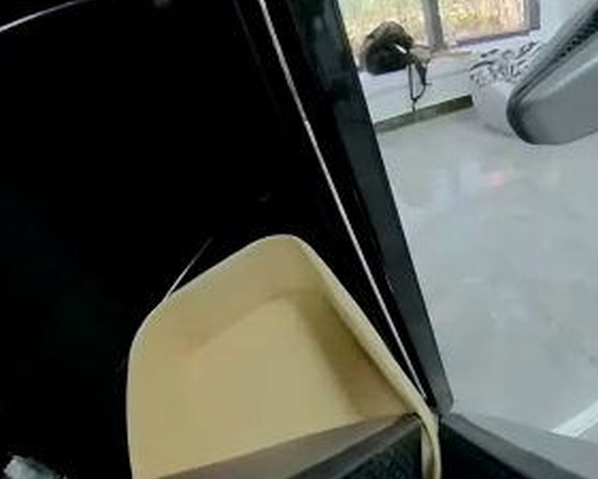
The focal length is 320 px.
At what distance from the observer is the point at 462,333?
0.75 meters

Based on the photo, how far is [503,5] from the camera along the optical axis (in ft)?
5.84

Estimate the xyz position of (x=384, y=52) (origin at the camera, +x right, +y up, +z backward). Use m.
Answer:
(0.439, 1.158, -1.799)

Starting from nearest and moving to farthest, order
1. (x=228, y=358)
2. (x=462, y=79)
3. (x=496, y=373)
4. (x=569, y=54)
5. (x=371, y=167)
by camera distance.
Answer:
(x=569, y=54) → (x=228, y=358) → (x=371, y=167) → (x=496, y=373) → (x=462, y=79)

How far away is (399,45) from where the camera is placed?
1767 millimetres

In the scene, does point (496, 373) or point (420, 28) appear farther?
point (420, 28)

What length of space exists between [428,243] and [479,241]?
0.605ft

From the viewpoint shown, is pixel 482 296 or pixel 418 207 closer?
pixel 482 296

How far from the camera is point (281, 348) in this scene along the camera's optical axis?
174 mm

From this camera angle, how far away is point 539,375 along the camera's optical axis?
21.79 inches

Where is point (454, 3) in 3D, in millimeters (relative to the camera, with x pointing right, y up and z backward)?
(911, 1680, -1780)

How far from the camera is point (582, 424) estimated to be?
425 millimetres

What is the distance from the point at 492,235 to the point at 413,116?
4.301 feet

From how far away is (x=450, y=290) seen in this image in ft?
2.87

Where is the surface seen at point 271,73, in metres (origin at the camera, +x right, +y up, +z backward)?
(-0.027, 0.123, -0.241)

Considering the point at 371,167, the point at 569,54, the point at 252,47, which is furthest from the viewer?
the point at 371,167

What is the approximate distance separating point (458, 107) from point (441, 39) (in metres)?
0.55

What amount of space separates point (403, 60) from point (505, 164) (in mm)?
993

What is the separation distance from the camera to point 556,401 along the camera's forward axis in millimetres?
491

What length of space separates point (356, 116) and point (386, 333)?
1.001ft

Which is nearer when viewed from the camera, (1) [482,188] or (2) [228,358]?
(2) [228,358]

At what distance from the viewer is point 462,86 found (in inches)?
70.03

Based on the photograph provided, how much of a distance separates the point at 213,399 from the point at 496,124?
184.8 cm
